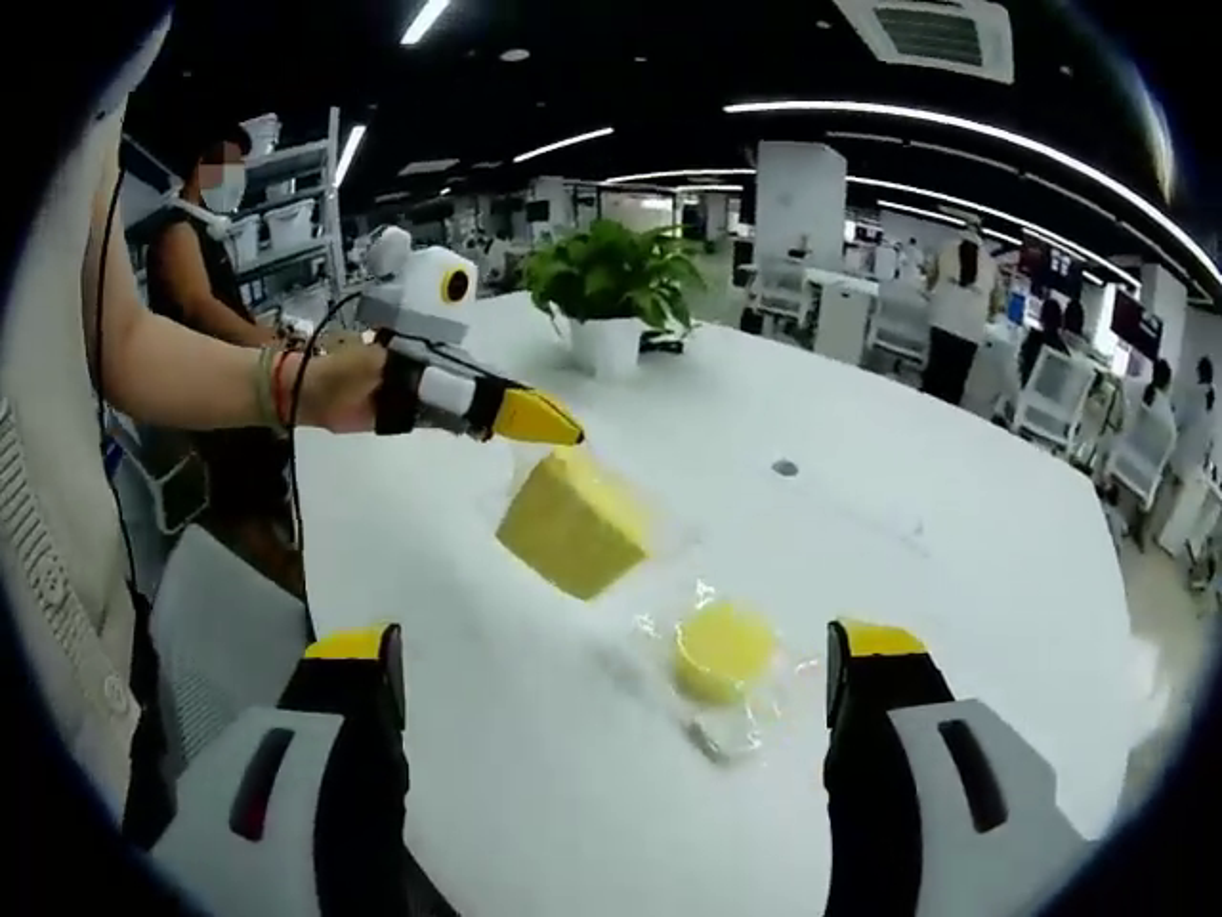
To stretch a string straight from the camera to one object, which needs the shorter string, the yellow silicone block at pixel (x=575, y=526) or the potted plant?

The yellow silicone block

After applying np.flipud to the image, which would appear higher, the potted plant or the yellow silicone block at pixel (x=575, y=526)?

The yellow silicone block

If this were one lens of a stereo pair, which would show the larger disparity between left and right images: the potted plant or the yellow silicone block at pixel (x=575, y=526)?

The yellow silicone block

